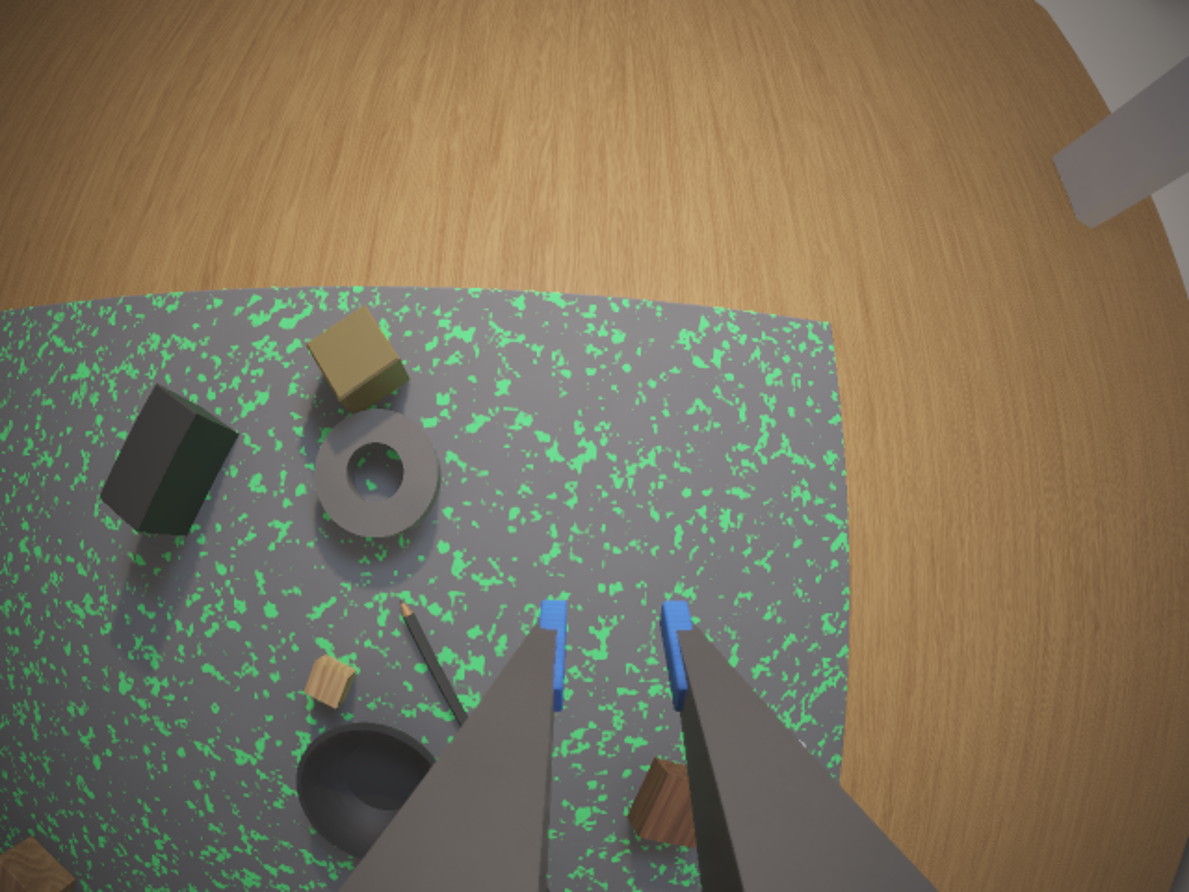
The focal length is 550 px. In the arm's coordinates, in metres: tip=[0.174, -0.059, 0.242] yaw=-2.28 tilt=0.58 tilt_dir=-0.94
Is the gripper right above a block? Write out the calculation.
Block: pixel (664, 805)
Spot straight below the gripper: (553, 578)
Offset right in the image ≈ 0.061 m
Offset up in the image ≈ -0.129 m
Image right, in the arm's axes = (cos(yaw), sin(yaw)) = (cos(-2.28), sin(-2.28)) = (-0.651, -0.759)
Image up, in the arm's axes = (-sin(yaw), cos(yaw)) = (0.759, -0.651)
Move = offset right × image right + offset up × image up = 0.061 × (-0.651, -0.759) + (-0.129) × (0.759, -0.651) = (-0.138, 0.038) m
Target = tip + move = (0.174, -0.059) + (-0.138, 0.038) = (0.036, -0.021) m
Length of the move = √((-0.138)² + 0.038²) = 0.143 m
Lined up (within 0.02 m)? 0.143 ≥ 0.02, so no
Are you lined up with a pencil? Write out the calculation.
Pencil: pixel (433, 664)
Spot straight below the gripper: (553, 578)
Offset right in the image ≈ -0.064 m
Offset up in the image ≈ -0.050 m
Image right, in the arm's axes = (cos(yaw), sin(yaw)) = (cos(-2.28), sin(-2.28)) = (-0.651, -0.759)
Image up, in the arm's axes = (-sin(yaw), cos(yaw)) = (0.759, -0.651)
Move = offset right × image right + offset up × image up = -0.064 × (-0.651, -0.759) + (-0.050) × (0.759, -0.651) = (0.004, 0.081) m
Target = tip + move = (0.174, -0.059) + (0.004, 0.081) = (0.178, 0.022) m
Length of the move = √(0.004² + 0.081²) = 0.081 m
Lined up (within 0.02 m)? 0.081 ≥ 0.02, so no
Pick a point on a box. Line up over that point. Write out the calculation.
Box: pixel (168, 465)
Spot straight below the gripper: (553, 578)
Offset right in the image ≈ -0.205 m
Offset up in the image ≈ 0.044 m
Image right, in the arm's axes = (cos(yaw), sin(yaw)) = (cos(-2.28), sin(-2.28)) = (-0.651, -0.759)
Image up, in the arm's axes = (-sin(yaw), cos(yaw)) = (0.759, -0.651)
Move = offset right × image right + offset up × image up = -0.205 × (-0.651, -0.759) + 0.044 × (0.759, -0.651) = (0.167, 0.127) m
Target = tip + move = (0.174, -0.059) + (0.167, 0.127) = (0.341, 0.068) m
Length of the move = √(0.167² + 0.127²) = 0.210 m
Already lined up (within 0.02 m)? 0.210 ≥ 0.02, so no
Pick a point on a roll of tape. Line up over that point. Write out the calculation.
Roll of tape: pixel (346, 461)
Spot straight below the gripper: (553, 578)
Offset right in the image ≈ -0.115 m
Offset up in the image ≈ 0.057 m
Image right, in the arm's axes = (cos(yaw), sin(yaw)) = (cos(-2.28), sin(-2.28)) = (-0.651, -0.759)
Image up, in the arm's axes = (-sin(yaw), cos(yaw)) = (0.759, -0.651)
Move = offset right × image right + offset up × image up = -0.115 × (-0.651, -0.759) + 0.057 × (0.759, -0.651) = (0.118, 0.050) m
Target = tip + move = (0.174, -0.059) + (0.118, 0.050) = (0.292, -0.009) m
Length of the move = √(0.118² + 0.050²) = 0.128 m
Already lined up (within 0.02 m)? 0.128 ≥ 0.02, so no
